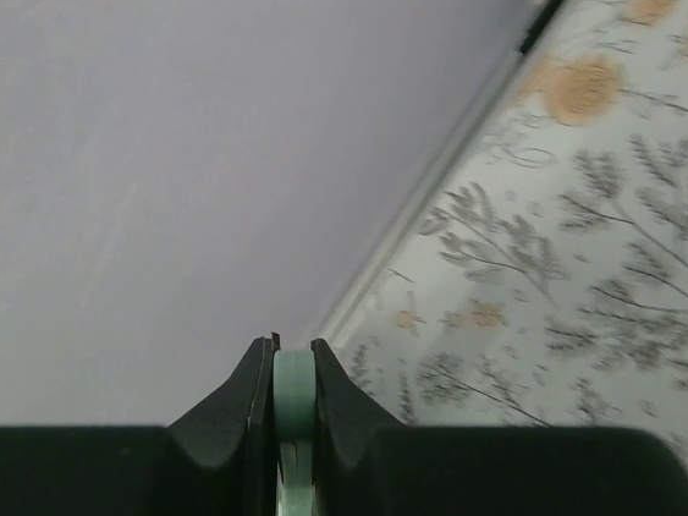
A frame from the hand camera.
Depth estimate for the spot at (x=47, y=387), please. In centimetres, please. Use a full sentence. The distance from the camera to the spot at (x=47, y=387) is 25.8 cm.
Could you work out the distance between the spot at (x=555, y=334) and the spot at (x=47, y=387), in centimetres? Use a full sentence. The spot at (x=47, y=387) lies at a distance from the spot at (x=555, y=334) of about 24.4 cm.
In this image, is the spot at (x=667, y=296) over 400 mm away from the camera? No.
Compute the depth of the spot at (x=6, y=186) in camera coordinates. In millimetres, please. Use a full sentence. Relative to the camera, the spot at (x=6, y=186) sits at a depth of 201 mm.
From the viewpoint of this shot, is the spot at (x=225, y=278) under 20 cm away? No.
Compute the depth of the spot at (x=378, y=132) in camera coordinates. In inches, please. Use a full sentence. From the viewpoint of this photo, the spot at (x=378, y=132) is 11.4 in away.
